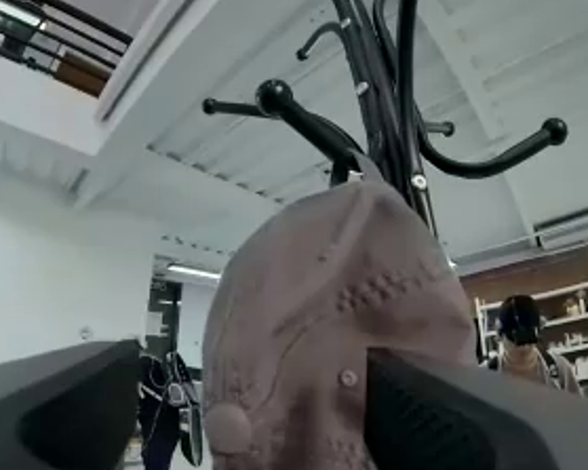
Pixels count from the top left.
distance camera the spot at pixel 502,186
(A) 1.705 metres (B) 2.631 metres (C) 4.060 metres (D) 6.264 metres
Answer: (B) 2.631 metres
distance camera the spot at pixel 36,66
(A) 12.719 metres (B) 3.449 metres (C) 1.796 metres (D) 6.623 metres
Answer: (C) 1.796 metres
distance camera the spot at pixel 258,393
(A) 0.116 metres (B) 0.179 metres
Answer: (A) 0.116 metres
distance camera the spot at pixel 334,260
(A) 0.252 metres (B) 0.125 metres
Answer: (B) 0.125 metres
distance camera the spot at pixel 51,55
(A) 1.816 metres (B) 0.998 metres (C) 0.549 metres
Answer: (A) 1.816 metres
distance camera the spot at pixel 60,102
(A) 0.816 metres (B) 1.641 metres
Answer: (B) 1.641 metres
